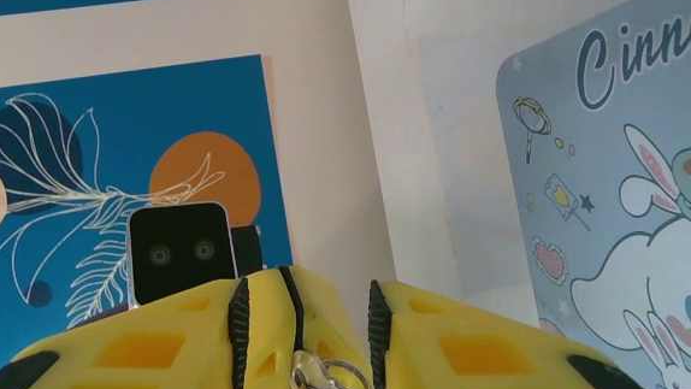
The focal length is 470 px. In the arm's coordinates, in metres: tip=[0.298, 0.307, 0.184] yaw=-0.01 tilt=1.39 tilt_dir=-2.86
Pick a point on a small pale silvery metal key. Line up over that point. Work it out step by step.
Small pale silvery metal key: pixel (325, 387)
Where the gripper would land: right of the image
Error right in the image ~ 0.007 m, ignoring height (the point only appears left of the landing spot because of the viewpoint)
Error up in the image ~ -0.028 m
Image right, in the arm's axes = (cos(yaw), sin(yaw)) = (cos(-0.01), sin(-0.01)) = (1.000, -0.010)
Image up, in the arm's axes = (-sin(yaw), cos(yaw)) = (0.010, 1.000)
Move = error right * image right + error up * image up = 0.007 * (1.000, -0.010) + (-0.028) * (0.010, 1.000) = (0.007, -0.028) m
Goal = tip + move = (0.298, 0.307) + (0.007, -0.028) = (0.305, 0.279) m
Length of the move = sqrt(0.007**2 + (-0.028)**2) = 0.029 m
Lined up to begin with (within 0.02 m)? 0.029 >= 0.02, so no
